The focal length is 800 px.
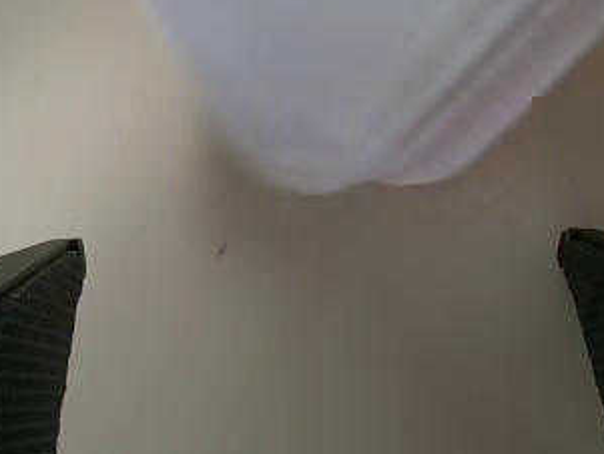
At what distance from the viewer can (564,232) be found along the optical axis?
9.1cm

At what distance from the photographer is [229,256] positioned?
12.8 centimetres

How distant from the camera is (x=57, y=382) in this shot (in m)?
0.091

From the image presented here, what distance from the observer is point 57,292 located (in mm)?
92

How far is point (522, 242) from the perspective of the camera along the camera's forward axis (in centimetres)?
10.1

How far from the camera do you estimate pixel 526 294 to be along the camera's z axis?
0.101m

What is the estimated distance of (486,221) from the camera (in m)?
0.103

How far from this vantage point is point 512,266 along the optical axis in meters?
0.102
